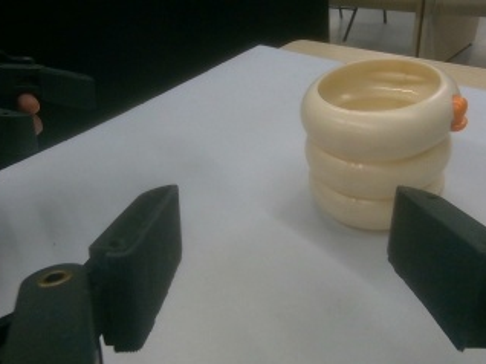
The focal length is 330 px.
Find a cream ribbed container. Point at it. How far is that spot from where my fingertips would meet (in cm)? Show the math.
Where the fingertips would meet: at (281, 202), depth ~ 11.2 cm
Cream ribbed container: at (396, 95), depth ~ 26.4 cm
Forward = object depth - fingertip depth = 26.4 - 11.2 = 15.2 cm
Right of the fingertips ~ 10.4 cm
Down from the fingertips ~ -7.6 cm
Straight-line distance = sqrt(forward**2 + right**2 + down**2) = sqrt(15.2**2 + 10.4**2 + (-7.6)**2) = 19.9 cm
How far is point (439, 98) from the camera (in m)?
0.196
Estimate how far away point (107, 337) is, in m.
0.069
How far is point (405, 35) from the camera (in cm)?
236.2
